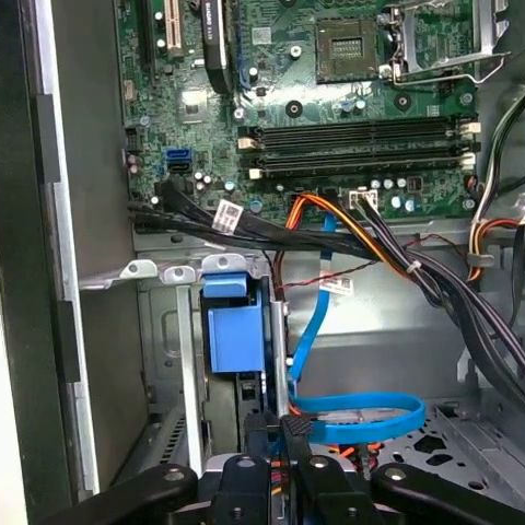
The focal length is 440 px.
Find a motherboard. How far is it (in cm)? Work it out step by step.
Location: (260, 103)
Edge pixels: (124, 111), (475, 111)
Span in pixels = 475 − 124 = 351 px
Actual span ≈ 24.5 cm
Depth = focal length × actual span / span in pixels = 440 × 24.5 / 351 = 30.7 cm
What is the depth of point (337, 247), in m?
0.255
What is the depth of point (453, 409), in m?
0.329
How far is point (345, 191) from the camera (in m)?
0.295
